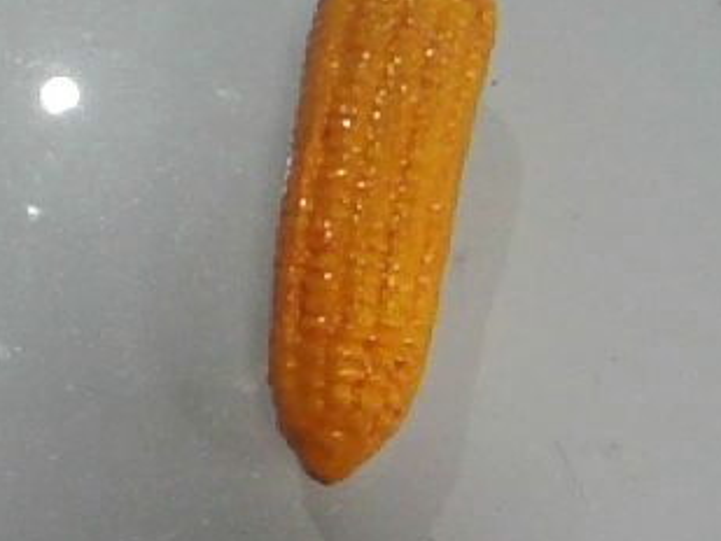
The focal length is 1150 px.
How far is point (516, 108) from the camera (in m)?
0.317
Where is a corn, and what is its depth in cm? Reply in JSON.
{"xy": [407, 15], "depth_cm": 27.5}
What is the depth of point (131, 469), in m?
0.295
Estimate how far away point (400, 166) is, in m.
0.267
